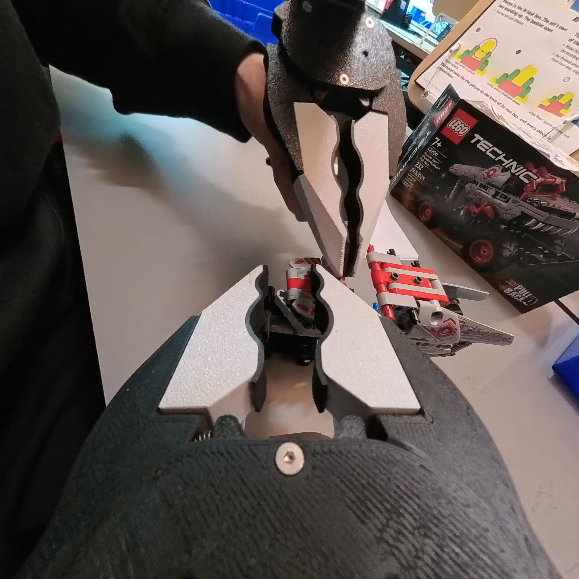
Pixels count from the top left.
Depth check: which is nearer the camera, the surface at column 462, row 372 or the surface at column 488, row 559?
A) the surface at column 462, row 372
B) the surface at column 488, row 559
B
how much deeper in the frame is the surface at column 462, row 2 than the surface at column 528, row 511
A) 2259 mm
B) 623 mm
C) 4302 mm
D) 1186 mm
D
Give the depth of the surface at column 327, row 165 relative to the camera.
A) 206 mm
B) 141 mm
B
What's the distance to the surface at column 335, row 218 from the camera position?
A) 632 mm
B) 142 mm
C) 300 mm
B
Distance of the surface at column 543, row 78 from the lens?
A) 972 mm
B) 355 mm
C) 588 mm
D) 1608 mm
B
